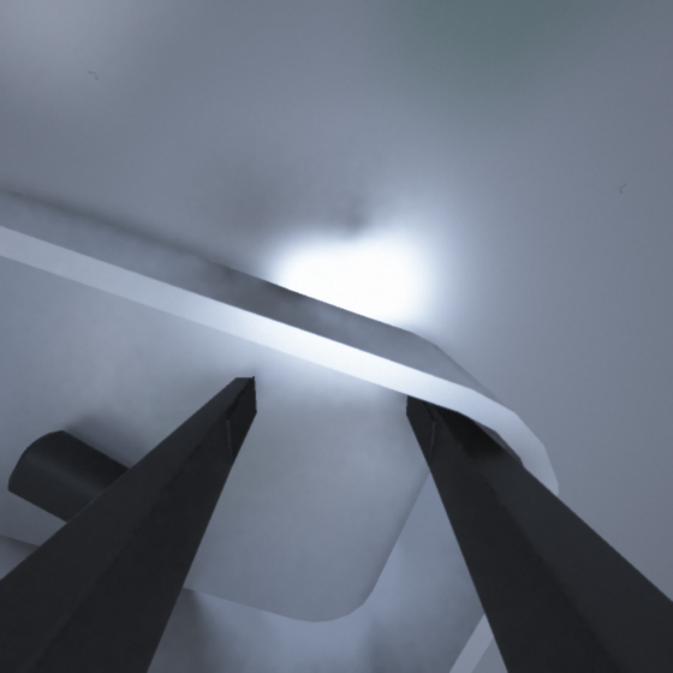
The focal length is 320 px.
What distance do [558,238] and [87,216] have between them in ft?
0.639

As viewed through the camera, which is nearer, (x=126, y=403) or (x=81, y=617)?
(x=81, y=617)

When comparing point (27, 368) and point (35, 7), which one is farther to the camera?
point (27, 368)

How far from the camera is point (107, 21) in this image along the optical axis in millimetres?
115

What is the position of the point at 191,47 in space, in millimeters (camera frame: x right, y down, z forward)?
(-54, -107, 117)

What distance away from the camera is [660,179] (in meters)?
0.124

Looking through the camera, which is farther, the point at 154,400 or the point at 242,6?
the point at 154,400

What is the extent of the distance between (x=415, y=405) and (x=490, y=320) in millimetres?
52

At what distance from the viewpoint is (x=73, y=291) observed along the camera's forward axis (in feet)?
0.442

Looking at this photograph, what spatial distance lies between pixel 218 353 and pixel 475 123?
14.0cm

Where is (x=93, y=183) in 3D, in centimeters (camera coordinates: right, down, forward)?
(-9.9, -6.2, 12.8)

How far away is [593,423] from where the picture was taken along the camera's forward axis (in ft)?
0.486

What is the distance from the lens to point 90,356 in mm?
141

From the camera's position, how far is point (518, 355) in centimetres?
14.1

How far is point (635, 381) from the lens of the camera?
0.143 m

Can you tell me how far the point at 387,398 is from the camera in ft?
0.471
